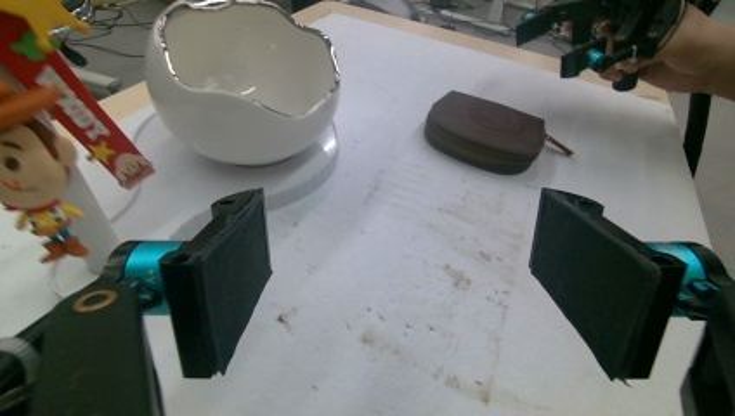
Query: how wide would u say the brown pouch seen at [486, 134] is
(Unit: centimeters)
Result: Approx. 10.5 centimeters
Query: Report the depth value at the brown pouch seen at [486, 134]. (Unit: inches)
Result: Approx. 13.5 inches
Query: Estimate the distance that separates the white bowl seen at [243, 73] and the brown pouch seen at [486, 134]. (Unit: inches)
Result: Approx. 8.6 inches
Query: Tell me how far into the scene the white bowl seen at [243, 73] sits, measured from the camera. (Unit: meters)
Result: Approx. 0.316 meters
